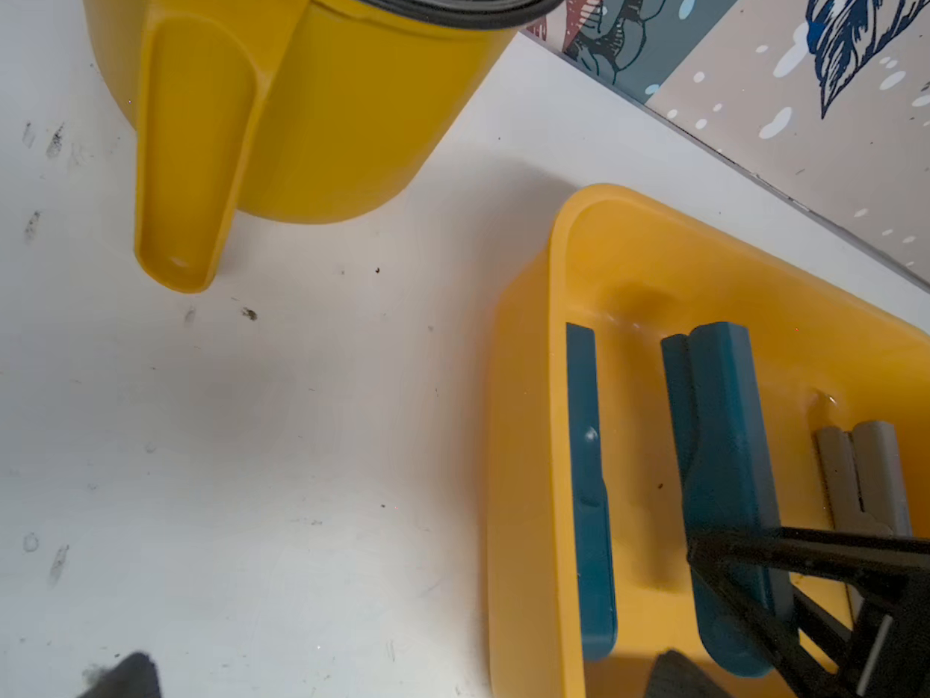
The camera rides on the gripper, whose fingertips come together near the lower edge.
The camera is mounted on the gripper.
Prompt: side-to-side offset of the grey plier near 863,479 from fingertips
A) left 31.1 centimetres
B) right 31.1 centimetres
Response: B)

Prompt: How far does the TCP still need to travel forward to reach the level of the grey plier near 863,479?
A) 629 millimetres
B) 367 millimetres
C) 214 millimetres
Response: C)

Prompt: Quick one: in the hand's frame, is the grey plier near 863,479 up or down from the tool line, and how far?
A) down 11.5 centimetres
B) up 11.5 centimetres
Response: A)

